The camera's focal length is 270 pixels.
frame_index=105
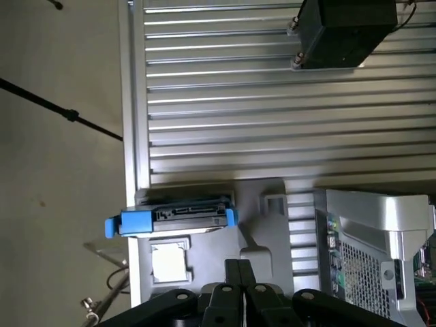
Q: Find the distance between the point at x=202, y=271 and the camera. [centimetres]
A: 37.9
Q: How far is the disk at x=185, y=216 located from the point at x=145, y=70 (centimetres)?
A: 26.0
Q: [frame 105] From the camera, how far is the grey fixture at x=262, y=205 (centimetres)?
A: 36.8
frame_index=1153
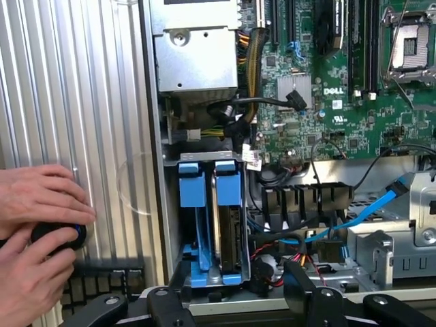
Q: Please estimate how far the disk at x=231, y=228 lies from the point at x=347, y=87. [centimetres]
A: 25.8
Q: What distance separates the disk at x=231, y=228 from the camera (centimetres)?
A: 24.4
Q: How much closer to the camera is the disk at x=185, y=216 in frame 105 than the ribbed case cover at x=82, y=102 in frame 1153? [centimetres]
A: 14.7
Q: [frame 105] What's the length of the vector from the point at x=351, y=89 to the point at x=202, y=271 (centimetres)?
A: 34.4
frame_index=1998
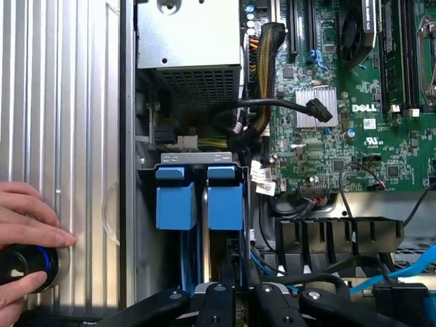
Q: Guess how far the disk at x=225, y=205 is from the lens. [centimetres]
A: 16.4
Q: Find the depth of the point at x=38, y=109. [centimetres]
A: 34.7
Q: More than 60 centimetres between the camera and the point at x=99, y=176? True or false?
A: False.
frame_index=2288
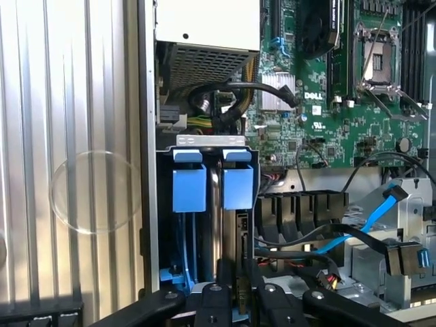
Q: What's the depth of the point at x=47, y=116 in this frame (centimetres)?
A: 28.5
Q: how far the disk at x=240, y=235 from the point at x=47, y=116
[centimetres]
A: 24.5
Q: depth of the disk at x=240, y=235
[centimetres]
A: 18.1
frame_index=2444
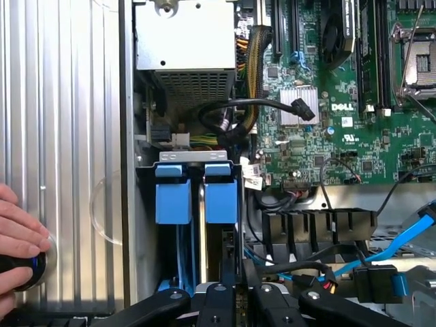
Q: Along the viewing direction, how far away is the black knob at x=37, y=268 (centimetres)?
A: 30.1
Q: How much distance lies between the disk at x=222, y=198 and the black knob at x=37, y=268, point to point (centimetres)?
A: 26.1
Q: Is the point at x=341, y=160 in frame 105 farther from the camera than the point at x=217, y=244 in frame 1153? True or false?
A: True.
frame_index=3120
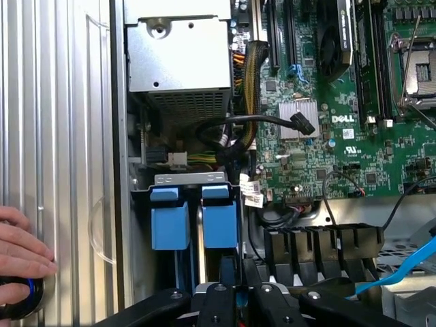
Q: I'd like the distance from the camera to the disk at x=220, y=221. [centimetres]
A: 16.8
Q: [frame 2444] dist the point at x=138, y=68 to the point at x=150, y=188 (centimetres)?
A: 7.9
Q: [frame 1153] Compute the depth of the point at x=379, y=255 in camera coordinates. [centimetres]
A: 25.6
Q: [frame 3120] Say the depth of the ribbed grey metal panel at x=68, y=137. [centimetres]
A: 33.4
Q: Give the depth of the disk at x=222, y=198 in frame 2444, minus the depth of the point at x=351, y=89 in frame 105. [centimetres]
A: -22.2
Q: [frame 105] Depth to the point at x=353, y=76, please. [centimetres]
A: 39.8
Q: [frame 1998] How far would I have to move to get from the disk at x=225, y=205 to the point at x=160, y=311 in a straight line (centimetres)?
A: 8.2
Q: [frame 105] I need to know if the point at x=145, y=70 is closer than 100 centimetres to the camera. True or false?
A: True.
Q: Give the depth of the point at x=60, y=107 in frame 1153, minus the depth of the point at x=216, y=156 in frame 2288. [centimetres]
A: 20.3
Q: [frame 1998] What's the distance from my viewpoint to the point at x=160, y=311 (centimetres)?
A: 9.0
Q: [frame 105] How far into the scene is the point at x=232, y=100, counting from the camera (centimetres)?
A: 39.6
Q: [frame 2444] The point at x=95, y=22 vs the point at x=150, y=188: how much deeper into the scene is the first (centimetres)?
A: 15.3
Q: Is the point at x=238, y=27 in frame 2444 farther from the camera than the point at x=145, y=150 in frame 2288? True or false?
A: True.
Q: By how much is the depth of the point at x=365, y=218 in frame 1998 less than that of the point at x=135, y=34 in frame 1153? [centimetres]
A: 13.5
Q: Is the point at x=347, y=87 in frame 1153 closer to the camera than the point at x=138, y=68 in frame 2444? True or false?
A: False.
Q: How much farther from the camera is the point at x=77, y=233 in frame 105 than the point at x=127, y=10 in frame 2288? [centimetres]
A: 89.8
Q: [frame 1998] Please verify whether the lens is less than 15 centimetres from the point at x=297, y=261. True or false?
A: False.
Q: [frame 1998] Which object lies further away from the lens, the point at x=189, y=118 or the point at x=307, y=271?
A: point at x=189, y=118
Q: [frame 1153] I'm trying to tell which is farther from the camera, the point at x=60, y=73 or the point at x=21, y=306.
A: point at x=60, y=73
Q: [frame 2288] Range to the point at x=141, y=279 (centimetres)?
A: 31.7
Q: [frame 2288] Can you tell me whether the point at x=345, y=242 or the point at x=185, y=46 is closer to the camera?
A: point at x=185, y=46
